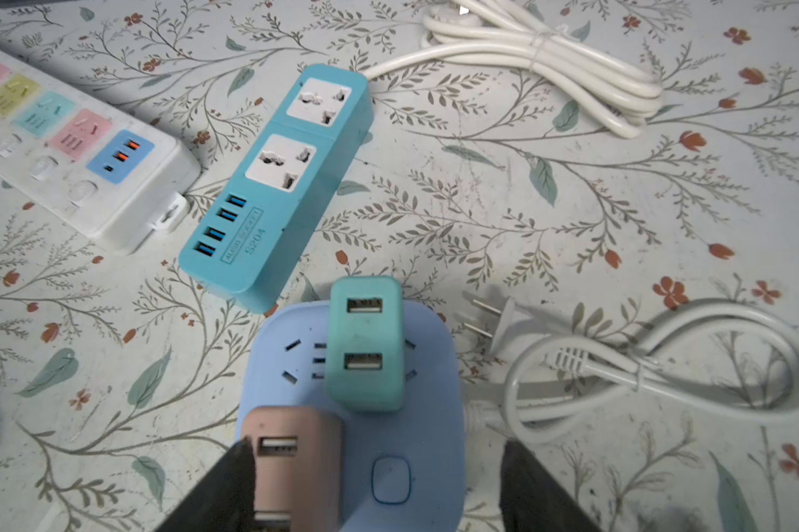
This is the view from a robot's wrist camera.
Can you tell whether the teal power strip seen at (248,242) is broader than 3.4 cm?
Yep.

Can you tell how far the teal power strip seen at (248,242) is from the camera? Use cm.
About 19.6 cm.

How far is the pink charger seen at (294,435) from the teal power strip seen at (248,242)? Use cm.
About 11.3 cm.

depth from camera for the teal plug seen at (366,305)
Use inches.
About 5.1 in.

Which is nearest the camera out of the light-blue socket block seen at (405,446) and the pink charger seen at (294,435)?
The pink charger.

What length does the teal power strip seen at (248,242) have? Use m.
About 0.158 m.

